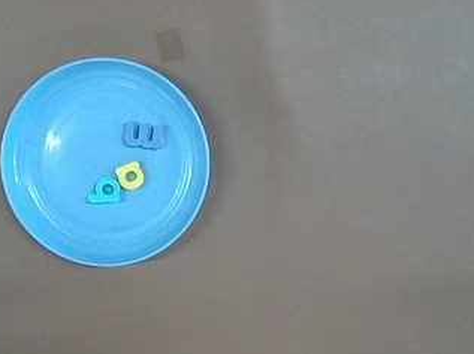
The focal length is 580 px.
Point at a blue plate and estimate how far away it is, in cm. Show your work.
Position in the image: (60, 211)
Endpoints: (0, 162), (211, 162)
Span in the image = 211 - 0 = 211 px
Physical span ≈ 20.0 cm
Depth = focal length · physical span / span in the image = 580 · 20.0 / 211 = 55.0 cm
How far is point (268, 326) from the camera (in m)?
0.594
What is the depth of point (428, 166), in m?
0.579
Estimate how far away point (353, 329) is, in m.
0.596
